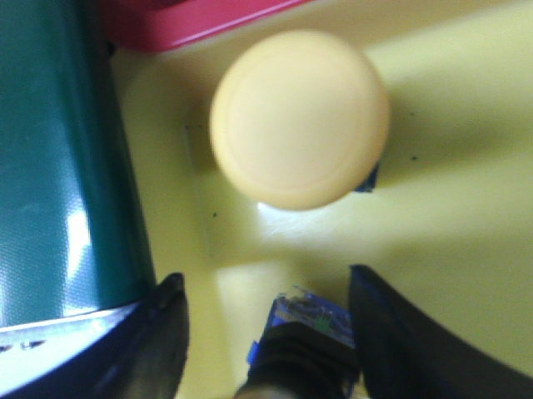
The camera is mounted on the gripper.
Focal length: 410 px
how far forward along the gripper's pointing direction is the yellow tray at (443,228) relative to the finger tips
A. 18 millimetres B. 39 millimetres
B.
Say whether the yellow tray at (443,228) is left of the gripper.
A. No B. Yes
A.
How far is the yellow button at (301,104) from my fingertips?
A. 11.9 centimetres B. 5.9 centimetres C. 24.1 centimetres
B.
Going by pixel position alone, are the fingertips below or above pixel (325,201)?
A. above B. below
B.
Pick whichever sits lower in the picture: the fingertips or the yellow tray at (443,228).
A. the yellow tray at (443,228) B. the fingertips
B.
